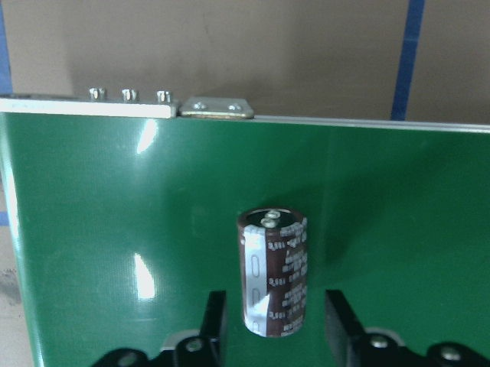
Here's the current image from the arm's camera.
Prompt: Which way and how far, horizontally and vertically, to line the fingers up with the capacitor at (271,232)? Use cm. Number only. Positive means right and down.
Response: (0, -4)

